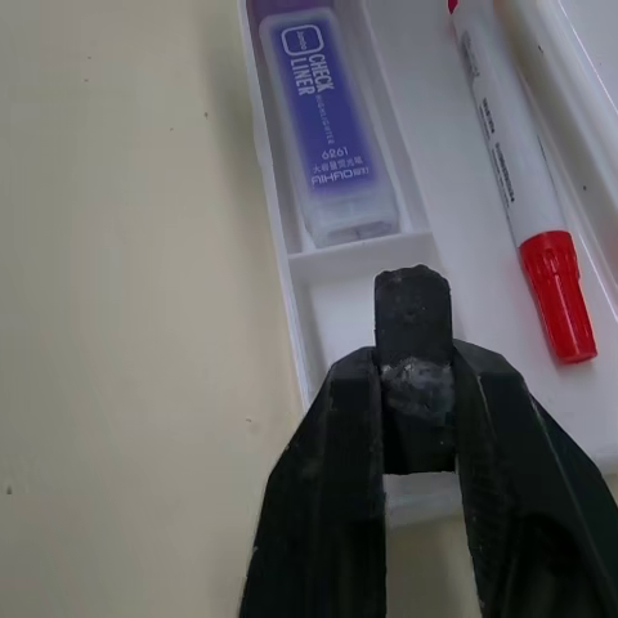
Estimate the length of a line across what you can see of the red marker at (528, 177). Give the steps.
True span ≈ 1.4 cm
Edges: (500, 186), (549, 171)
Apparent span = √((549 - 500)² + (186 - 171)²) = 51 px
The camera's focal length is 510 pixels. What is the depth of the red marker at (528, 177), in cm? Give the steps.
Distance = focal length · true span / apparent span = 510 · 1.4 / 51 = 14.0 cm
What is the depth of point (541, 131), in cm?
15.3
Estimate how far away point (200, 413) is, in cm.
12.9
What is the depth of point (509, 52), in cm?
16.0
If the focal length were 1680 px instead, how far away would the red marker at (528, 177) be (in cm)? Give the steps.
Distance = focal length · true span / apparent span = 1680 · 1.4 / 51 = 46.1 cm
